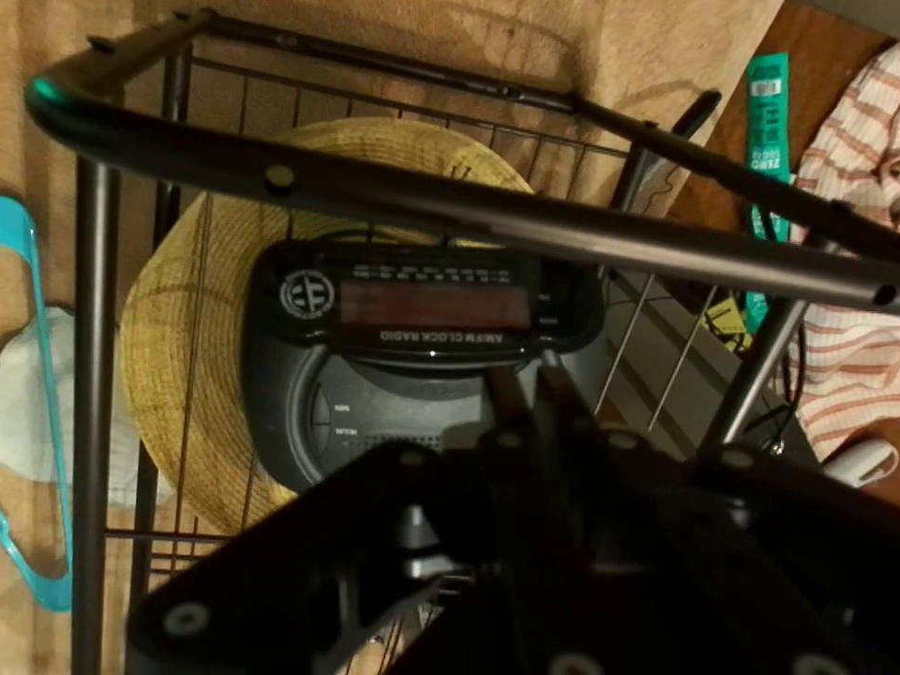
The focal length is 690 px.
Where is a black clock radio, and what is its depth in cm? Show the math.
Pixel: (380, 320)
Edges: (240, 365), (607, 365)
Size in the image = 607 - 240 = 367 px
Actual size: about 13.7 cm
Depth = focal length * actual size / size in the image = 690 * 13.7 / 367 = 25.8 cm
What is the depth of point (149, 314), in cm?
44.2
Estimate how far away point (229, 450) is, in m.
0.491
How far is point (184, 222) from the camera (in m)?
0.407
